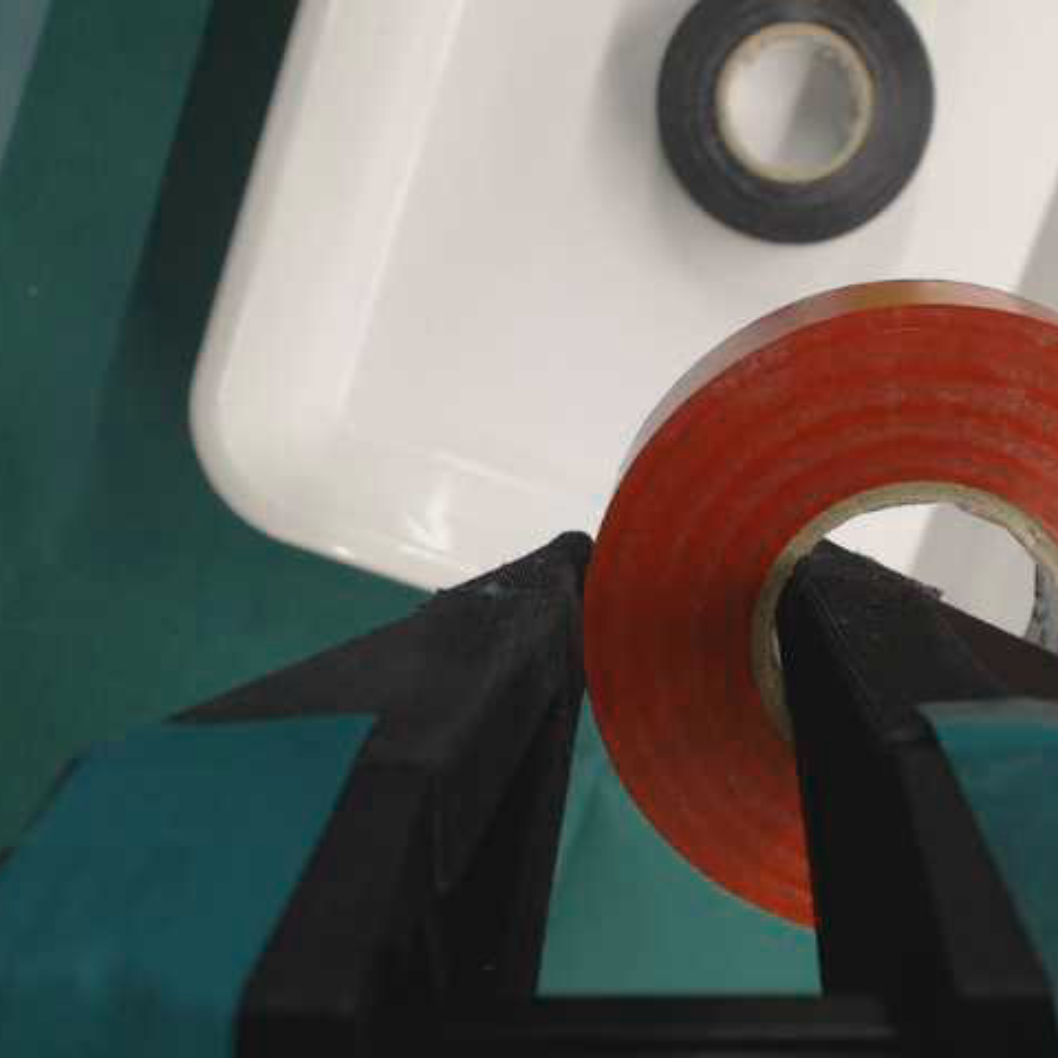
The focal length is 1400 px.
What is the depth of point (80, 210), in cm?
37.0
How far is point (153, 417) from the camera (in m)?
0.378
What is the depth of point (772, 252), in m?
0.367
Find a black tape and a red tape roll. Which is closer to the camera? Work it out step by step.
Black tape: at (781, 210), depth ≈ 34.7 cm
Red tape roll: at (878, 391), depth ≈ 14.1 cm
Depths: 14.1 < 34.7
Answer: red tape roll
